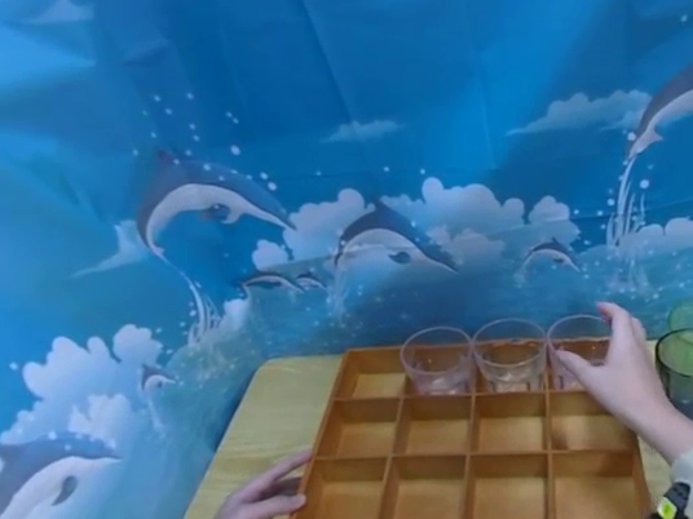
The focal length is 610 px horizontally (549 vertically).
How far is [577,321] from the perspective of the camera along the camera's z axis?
70.9cm

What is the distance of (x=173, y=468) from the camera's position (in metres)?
0.691

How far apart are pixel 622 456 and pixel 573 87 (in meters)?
0.404

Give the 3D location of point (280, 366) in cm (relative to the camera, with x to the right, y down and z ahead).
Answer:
(-8.7, 16.2, 85.6)

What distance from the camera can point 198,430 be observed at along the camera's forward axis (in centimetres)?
76.6

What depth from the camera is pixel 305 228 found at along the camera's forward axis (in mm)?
756

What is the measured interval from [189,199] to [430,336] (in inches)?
12.58

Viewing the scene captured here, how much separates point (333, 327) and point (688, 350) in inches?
17.31

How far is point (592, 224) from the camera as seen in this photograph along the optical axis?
2.133ft

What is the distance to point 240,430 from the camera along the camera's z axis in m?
0.785

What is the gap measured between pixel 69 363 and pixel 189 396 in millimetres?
216

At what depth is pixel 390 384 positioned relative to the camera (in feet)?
2.618

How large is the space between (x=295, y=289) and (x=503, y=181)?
322mm

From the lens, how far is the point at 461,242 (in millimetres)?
692

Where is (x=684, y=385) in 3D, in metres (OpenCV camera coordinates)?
(0.331, 0.137, 0.549)

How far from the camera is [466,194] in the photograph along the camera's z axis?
654 mm

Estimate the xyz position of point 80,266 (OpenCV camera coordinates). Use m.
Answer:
(-0.229, 0.009, 0.599)

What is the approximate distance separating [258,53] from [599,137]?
13.72 inches
